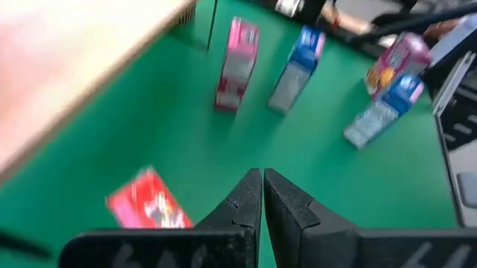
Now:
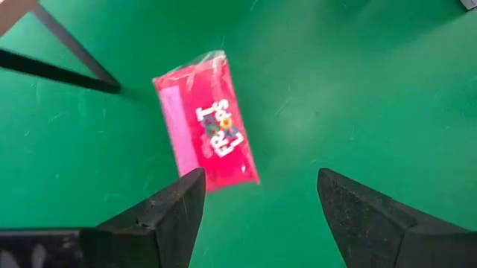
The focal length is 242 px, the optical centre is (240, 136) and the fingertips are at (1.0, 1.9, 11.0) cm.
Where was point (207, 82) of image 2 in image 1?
[146, 187]
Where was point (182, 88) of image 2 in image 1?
[129, 196]
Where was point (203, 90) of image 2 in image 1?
[144, 192]
